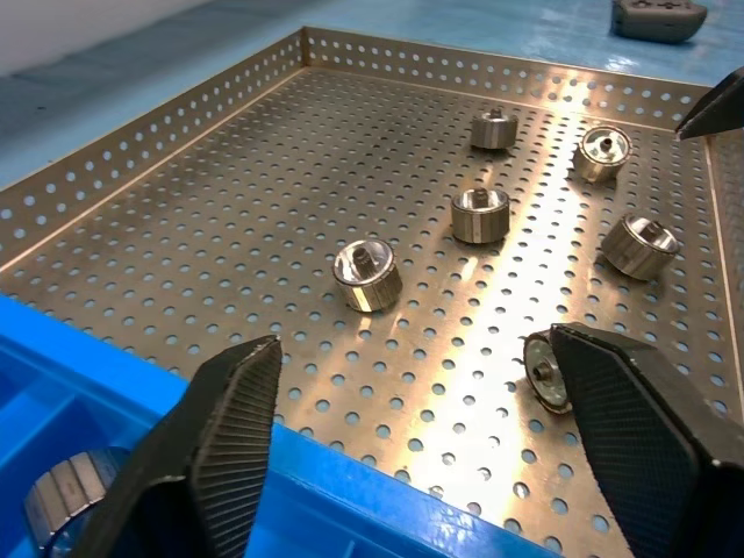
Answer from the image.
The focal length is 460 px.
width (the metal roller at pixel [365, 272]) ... 0.031 m.
